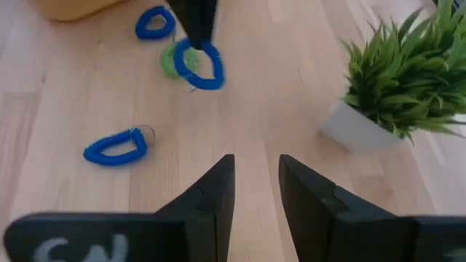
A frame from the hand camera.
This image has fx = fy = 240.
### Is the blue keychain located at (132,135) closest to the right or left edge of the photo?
left

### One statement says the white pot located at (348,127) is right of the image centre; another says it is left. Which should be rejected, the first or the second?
the second

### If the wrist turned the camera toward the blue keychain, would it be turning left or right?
left

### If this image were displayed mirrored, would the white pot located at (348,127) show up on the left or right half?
left

